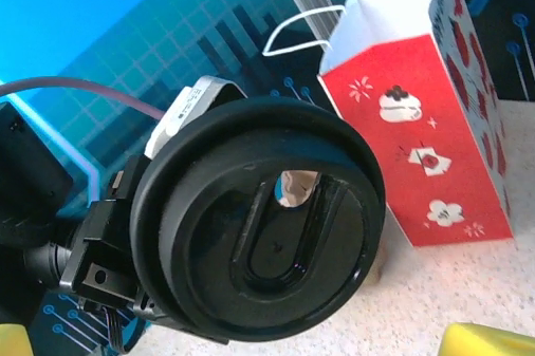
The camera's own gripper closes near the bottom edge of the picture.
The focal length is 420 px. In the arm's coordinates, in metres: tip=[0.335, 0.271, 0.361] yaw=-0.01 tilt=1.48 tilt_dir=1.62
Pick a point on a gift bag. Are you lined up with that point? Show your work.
Gift bag: pixel (406, 76)
Going straight down, the gripper lands: below the image
Error right in the image: about 0.110 m
Error up in the image: about 0.303 m
Image right, in the arm's axes = (cos(yaw), sin(yaw)) = (cos(-0.01), sin(-0.01)) = (1.000, -0.010)
Image up, in the arm's axes = (-sin(yaw), cos(yaw)) = (0.010, 1.000)
Move = error right * image right + error up * image up = 0.110 * (1.000, -0.010) + 0.303 * (0.010, 1.000) = (0.113, 0.302) m
Goal = tip + move = (0.335, 0.271) + (0.113, 0.302) = (0.448, 0.573) m
Distance to move = sqrt(0.113^2 + 0.302^2) = 0.322 m
Lined up (within 0.02 m)? 0.322 >= 0.02, so no
